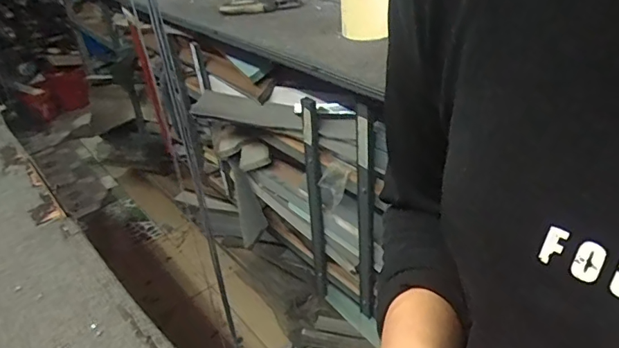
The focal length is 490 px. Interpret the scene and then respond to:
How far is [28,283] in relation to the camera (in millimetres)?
543

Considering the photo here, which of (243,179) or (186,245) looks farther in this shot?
(186,245)

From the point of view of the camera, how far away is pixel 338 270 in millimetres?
1218

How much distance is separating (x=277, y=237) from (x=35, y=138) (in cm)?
152.4

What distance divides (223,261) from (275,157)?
0.780 meters

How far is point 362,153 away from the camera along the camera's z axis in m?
0.872

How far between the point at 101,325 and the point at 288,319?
1036mm

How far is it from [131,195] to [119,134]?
352 mm

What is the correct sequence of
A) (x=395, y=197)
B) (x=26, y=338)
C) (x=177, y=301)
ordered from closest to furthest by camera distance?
(x=395, y=197) < (x=26, y=338) < (x=177, y=301)

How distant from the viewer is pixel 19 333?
0.485m

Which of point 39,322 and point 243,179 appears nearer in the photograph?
point 39,322

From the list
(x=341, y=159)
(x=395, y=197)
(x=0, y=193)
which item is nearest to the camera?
(x=395, y=197)

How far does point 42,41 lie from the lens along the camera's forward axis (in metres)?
1.983

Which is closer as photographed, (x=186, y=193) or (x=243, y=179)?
(x=243, y=179)

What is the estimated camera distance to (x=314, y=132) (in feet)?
3.245

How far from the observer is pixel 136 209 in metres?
2.178

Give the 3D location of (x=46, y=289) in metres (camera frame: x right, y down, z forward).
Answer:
(-0.287, 0.126, 0.539)

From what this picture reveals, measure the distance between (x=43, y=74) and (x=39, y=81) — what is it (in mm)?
42

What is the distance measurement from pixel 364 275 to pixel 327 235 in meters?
0.152

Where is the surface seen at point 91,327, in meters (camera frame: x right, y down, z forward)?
(-0.218, 0.153, 0.493)

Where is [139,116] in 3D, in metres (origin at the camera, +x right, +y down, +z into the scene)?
(-0.647, -0.220, 1.875)

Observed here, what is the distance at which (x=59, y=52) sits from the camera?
2.103 metres

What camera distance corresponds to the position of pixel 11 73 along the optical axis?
1.862 metres
